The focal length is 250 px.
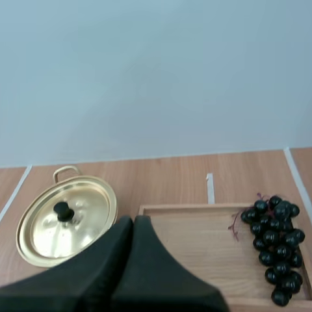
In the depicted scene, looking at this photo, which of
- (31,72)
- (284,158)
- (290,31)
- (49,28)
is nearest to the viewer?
(290,31)

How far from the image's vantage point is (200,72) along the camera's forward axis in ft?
1.397

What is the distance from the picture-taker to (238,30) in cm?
37.0

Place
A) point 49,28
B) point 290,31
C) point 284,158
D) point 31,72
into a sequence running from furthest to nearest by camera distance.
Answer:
1. point 284,158
2. point 31,72
3. point 49,28
4. point 290,31

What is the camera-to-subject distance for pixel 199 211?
443 millimetres

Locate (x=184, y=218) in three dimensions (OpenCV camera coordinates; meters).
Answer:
(0.052, 0.110, 0.445)

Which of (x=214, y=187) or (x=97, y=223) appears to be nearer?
(x=97, y=223)

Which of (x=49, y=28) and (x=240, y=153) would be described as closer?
(x=49, y=28)

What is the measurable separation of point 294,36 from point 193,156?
0.960 feet

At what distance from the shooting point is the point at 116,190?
0.537 metres

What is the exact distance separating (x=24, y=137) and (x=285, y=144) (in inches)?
22.75

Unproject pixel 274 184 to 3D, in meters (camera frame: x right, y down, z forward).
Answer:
(0.223, 0.055, 0.468)

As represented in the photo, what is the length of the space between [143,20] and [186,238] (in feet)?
1.142

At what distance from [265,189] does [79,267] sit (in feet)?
1.506

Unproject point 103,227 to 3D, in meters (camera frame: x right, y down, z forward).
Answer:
(-0.080, 0.110, 0.388)

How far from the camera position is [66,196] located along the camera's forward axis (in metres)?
0.454

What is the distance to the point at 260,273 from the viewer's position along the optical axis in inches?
13.94

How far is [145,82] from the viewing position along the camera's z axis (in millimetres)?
451

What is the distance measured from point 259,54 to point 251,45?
21 millimetres

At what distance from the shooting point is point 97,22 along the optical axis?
0.384m

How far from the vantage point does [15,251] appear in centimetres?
47.7

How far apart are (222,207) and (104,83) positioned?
304 mm

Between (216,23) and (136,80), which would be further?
(136,80)
